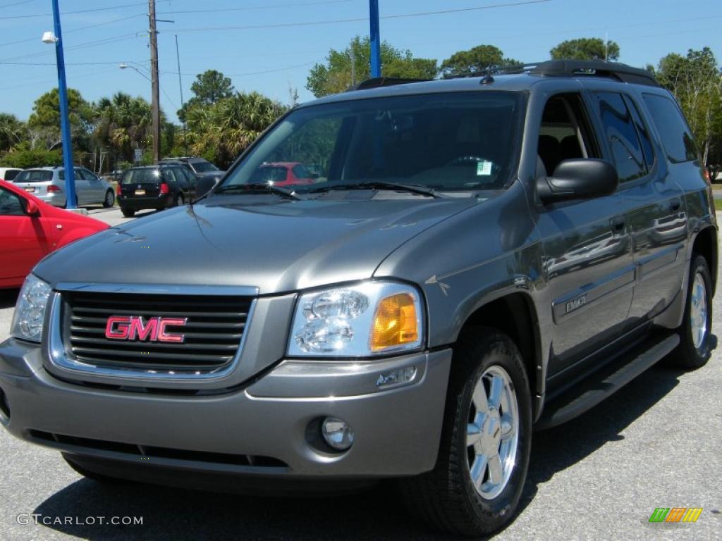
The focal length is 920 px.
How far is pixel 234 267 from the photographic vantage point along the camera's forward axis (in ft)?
10.6

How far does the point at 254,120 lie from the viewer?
56.5 m

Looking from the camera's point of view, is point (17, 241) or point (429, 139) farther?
point (17, 241)

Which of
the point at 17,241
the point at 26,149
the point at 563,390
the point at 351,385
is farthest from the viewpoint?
the point at 26,149

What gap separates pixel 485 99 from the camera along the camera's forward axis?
4578mm

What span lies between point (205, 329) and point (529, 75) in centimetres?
254

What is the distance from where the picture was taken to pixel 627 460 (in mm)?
4473

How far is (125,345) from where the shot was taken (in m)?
3.26

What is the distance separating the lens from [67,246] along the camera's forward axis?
158 inches

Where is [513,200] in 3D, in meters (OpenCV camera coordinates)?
(0.66, -0.30, 3.94)

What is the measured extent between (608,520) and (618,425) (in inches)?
57.0

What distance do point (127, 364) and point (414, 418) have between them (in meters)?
1.04

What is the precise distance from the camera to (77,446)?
338 cm

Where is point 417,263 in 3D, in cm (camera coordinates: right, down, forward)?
(20, -2, 320)

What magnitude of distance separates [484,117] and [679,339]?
7.43ft

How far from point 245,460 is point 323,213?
3.95 ft

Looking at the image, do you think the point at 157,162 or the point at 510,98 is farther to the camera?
the point at 157,162

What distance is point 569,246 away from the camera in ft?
13.8

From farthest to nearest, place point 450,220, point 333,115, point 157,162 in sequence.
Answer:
point 157,162
point 333,115
point 450,220

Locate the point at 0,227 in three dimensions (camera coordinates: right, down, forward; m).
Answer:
(-3.93, -0.47, 9.98)

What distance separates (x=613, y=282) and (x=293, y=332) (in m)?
2.21

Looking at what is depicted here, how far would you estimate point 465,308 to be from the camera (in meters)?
3.30

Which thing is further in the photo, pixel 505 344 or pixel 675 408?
pixel 675 408
